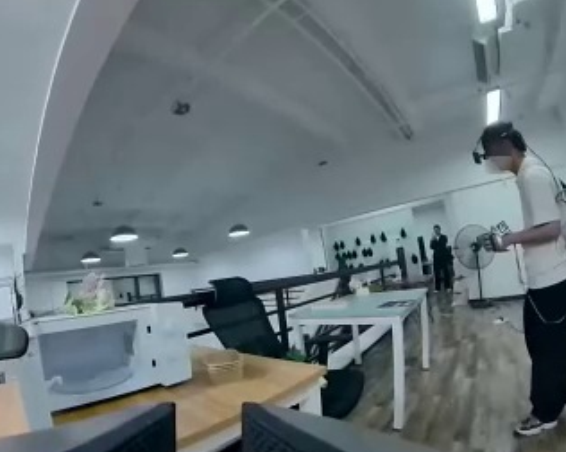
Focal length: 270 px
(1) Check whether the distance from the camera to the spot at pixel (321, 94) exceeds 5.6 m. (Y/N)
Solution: N
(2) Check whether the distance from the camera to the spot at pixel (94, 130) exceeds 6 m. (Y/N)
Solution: N
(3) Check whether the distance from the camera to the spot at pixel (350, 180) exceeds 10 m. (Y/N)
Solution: N
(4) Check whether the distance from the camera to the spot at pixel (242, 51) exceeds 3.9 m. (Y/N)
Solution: N
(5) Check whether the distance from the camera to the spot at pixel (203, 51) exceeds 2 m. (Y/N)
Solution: Y
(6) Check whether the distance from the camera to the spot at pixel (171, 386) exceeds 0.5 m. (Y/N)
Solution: Y
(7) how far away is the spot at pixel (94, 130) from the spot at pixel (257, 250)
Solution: 3.67 m
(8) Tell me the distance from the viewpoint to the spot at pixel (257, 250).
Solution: 5.51 m
